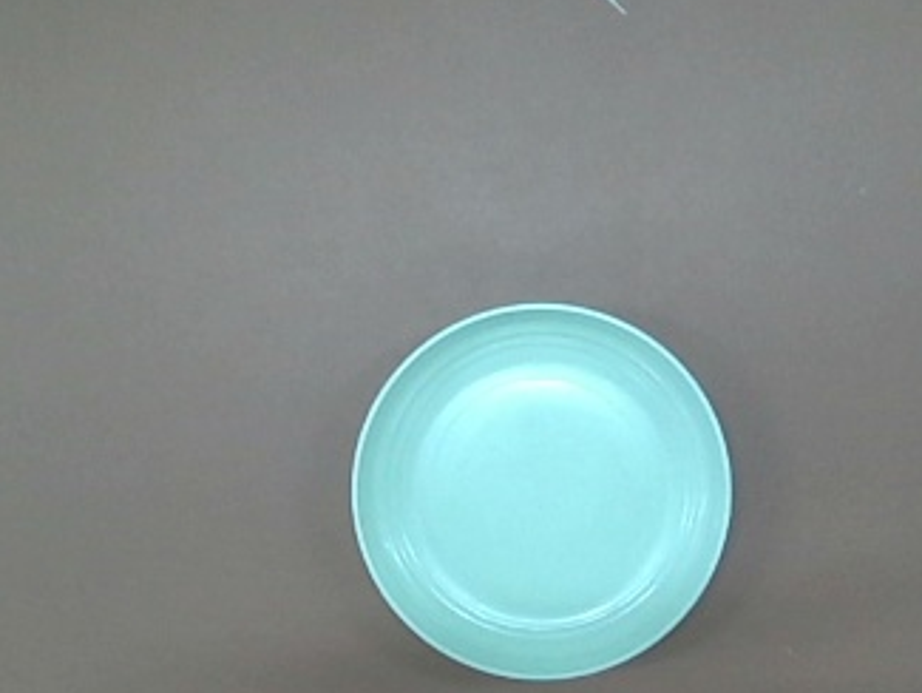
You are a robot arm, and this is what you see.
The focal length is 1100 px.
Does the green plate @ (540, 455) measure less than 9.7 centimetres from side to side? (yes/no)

no

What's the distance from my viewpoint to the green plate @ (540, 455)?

23.2 inches

